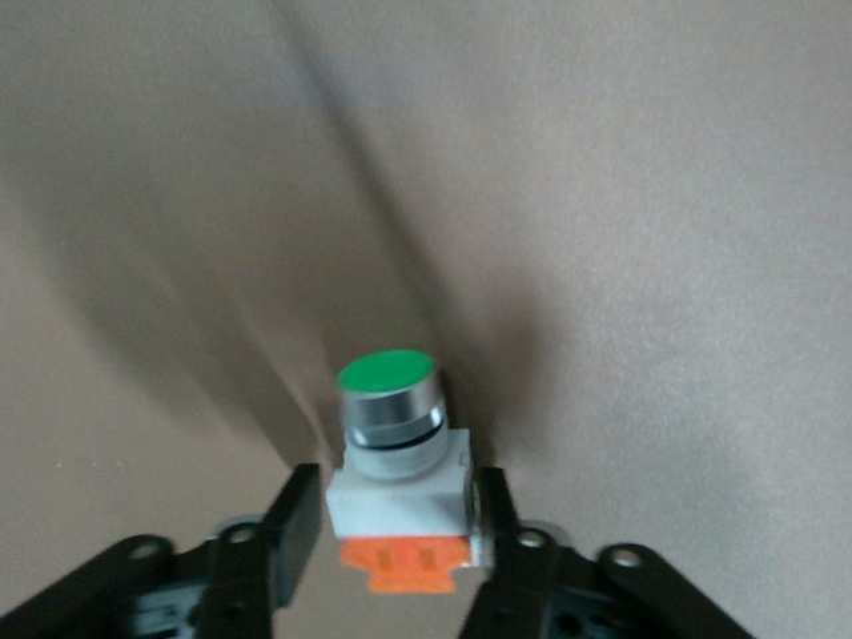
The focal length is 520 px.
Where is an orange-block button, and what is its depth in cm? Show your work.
Position in the image: (404, 565)
Edges: (346, 565), (462, 565)
Apparent size = 462 - 346 = 116 px
Actual size ≈ 3.1 cm
Distance = focal length * actual size / apparent size = 520 * 3.1 / 116 = 13.9 cm
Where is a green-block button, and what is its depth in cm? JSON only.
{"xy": [386, 372], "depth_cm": 12.8}
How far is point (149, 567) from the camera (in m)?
0.10
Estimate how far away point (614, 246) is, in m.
0.13
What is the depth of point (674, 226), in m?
0.12
